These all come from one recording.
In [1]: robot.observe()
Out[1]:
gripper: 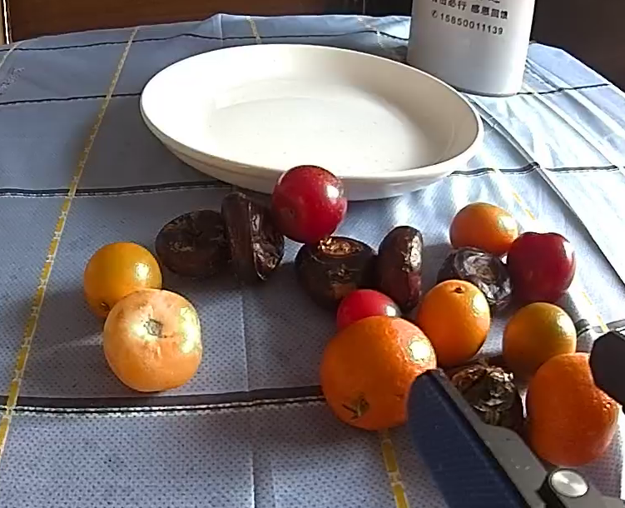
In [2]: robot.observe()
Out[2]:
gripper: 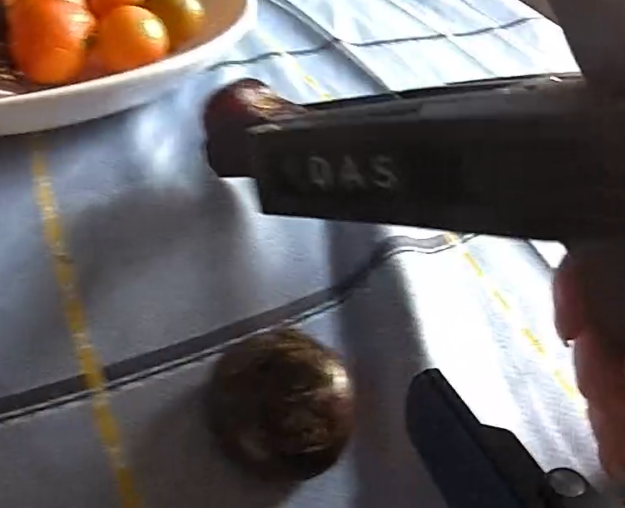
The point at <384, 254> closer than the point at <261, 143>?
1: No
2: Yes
1: No
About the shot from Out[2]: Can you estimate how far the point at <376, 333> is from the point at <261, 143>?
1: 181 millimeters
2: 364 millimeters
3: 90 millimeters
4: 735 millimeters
3: 90 millimeters
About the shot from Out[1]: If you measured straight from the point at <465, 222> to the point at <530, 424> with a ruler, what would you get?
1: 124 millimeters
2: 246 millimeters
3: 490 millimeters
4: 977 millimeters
1: 124 millimeters
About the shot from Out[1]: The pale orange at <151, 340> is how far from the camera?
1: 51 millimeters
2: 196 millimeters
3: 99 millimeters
2: 196 millimeters
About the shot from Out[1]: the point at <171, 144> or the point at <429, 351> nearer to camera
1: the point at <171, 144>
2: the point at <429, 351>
2: the point at <429, 351>
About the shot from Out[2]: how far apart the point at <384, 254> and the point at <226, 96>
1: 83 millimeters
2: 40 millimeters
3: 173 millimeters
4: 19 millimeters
1: 83 millimeters
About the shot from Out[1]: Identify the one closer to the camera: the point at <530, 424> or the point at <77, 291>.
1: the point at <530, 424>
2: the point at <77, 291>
1: the point at <530, 424>
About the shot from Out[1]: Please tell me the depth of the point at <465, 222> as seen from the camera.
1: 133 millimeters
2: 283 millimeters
2: 283 millimeters
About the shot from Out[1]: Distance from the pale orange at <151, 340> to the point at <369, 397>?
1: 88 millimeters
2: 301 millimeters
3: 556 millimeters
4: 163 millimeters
1: 88 millimeters
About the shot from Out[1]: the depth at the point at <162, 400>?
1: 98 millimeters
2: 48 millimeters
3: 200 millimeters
3: 200 millimeters
